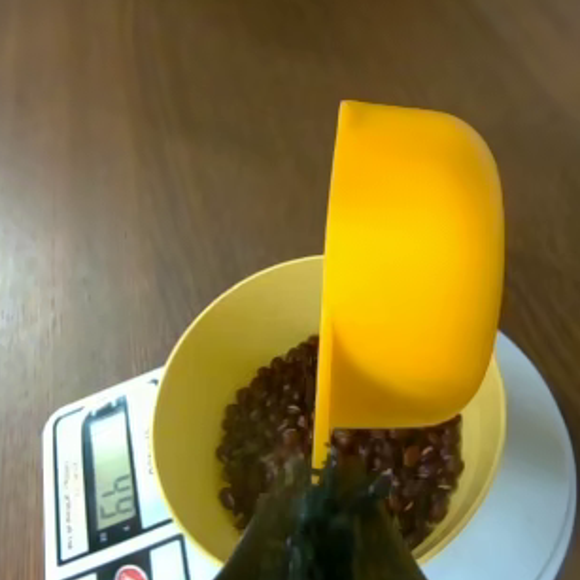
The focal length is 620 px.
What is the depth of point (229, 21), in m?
0.502
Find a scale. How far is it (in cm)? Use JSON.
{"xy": [121, 558], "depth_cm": 24.8}
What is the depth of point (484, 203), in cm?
9.9
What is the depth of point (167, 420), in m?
0.217
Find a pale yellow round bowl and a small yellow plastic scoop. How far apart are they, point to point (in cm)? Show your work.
Pale yellow round bowl: at (261, 318), depth ~ 24.9 cm
Small yellow plastic scoop: at (412, 271), depth ~ 9.5 cm
Offset across the image ~ 4.5 cm
Depth offset = 24.9 - 9.5 = 15.4 cm
Straight-line distance = sqrt(offset across the image**2 + depth offset**2) = sqrt(4.5**2 + 15.4**2) = 16.0 cm
